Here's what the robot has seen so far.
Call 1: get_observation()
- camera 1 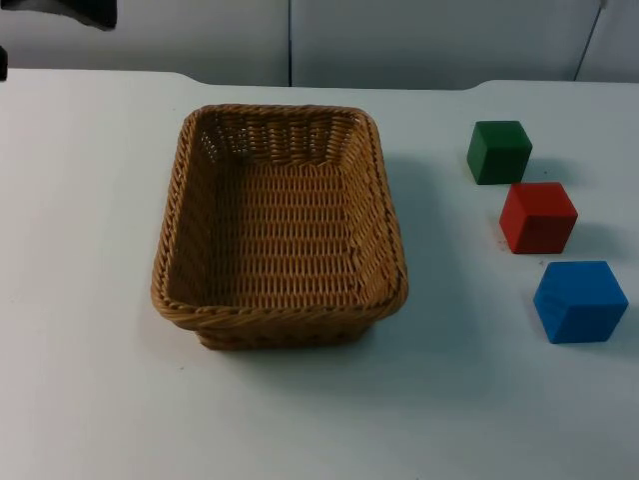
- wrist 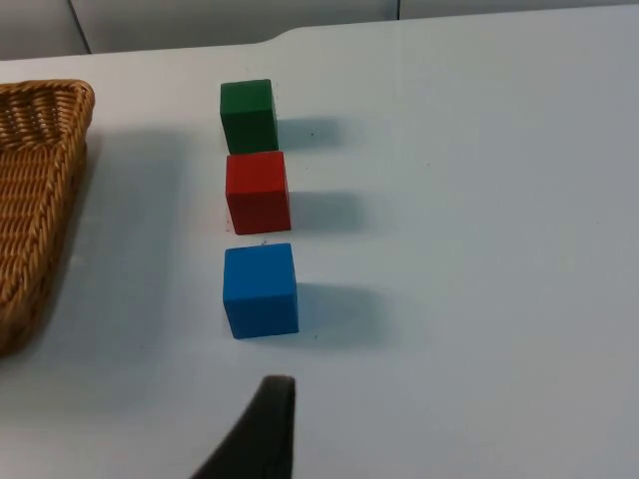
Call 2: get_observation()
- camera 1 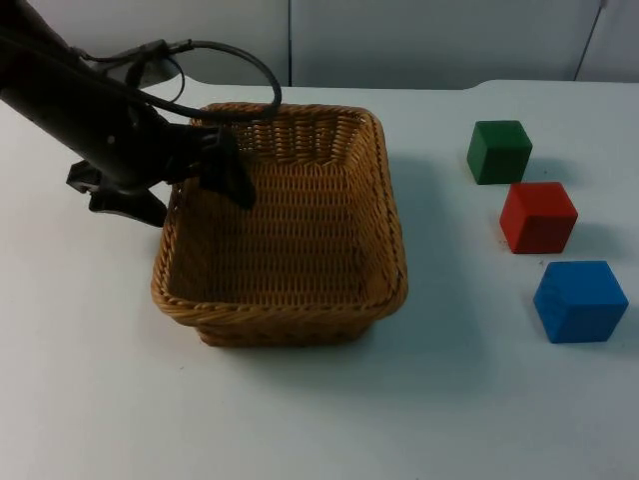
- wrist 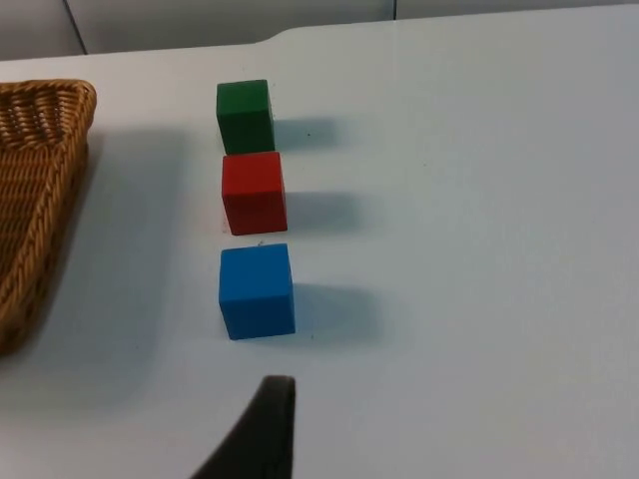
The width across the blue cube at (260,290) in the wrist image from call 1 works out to 1.9 in.
